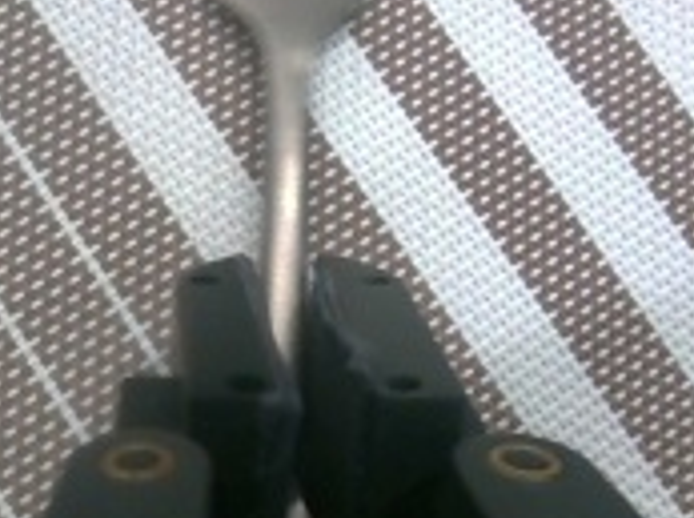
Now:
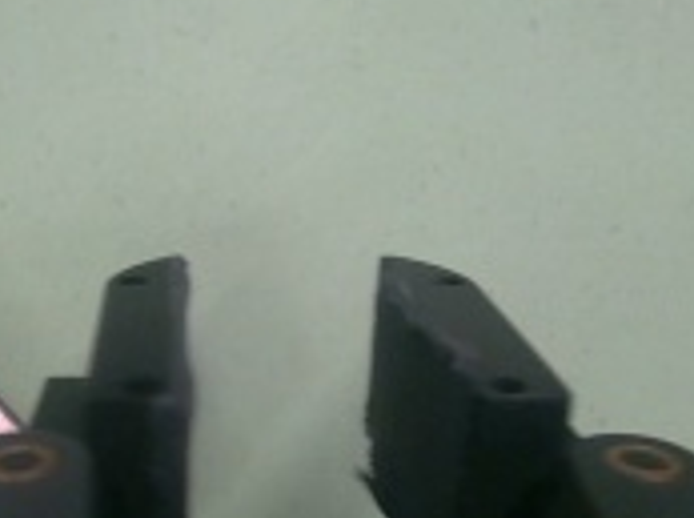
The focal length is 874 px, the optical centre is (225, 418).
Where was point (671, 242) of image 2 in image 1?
out of view
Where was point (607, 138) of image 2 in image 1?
out of view
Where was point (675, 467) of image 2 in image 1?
on the gripper
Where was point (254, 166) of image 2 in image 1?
out of view
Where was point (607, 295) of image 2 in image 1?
out of view
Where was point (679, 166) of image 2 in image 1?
out of view
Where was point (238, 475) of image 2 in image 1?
out of view
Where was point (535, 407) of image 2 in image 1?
on the gripper
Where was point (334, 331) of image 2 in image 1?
out of view
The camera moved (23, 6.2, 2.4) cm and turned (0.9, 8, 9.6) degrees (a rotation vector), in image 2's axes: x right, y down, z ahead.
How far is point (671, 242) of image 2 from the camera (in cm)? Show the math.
Match in image 1: out of view, so can't triangulate
Estimated depth ≈ 14.5 cm
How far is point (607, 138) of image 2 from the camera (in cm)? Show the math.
Match in image 1: out of view, so can't triangulate
Estimated depth ≈ 14.5 cm
